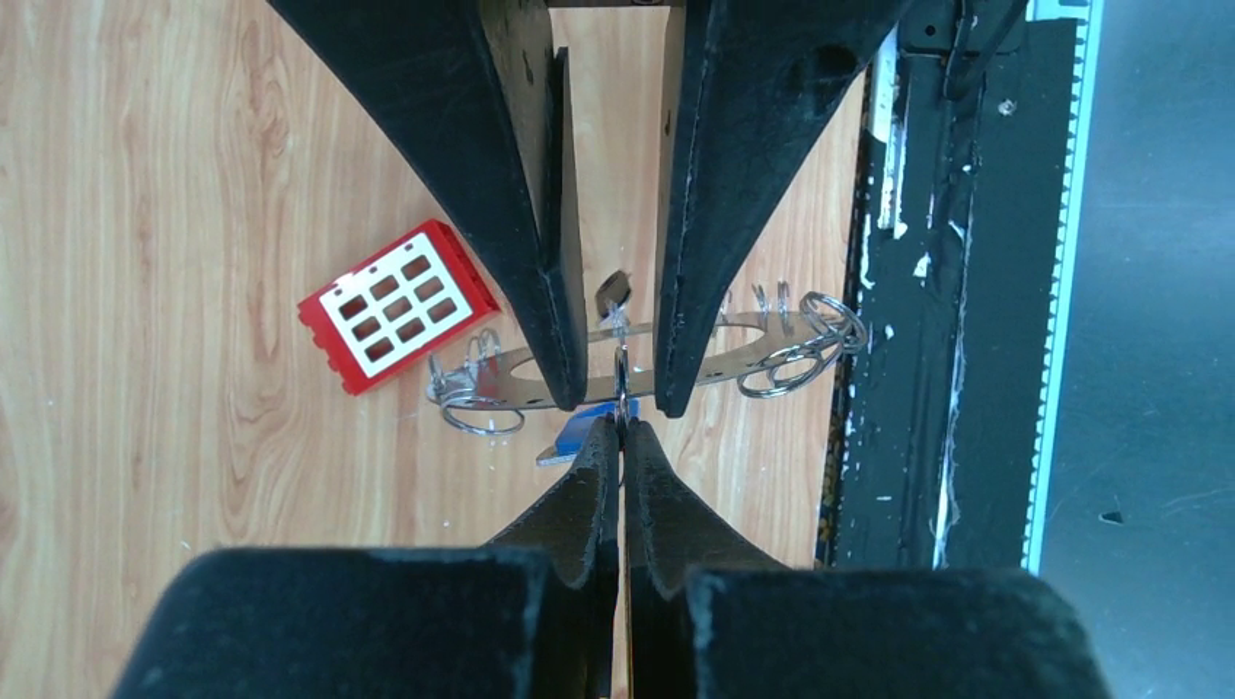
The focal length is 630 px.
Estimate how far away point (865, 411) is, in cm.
39.4
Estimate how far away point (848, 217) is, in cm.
38.5
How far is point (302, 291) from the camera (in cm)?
39.7
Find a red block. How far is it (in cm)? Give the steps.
Location: (409, 299)
Endpoints: (367, 260), (425, 354)
Apparent span = sqrt((425 - 367)**2 + (354 - 260)**2) = 110 px
True span ~ 6.3 cm
Depth = focal length * true span / apparent span = 630 * 6.3 / 110 = 36.1 cm
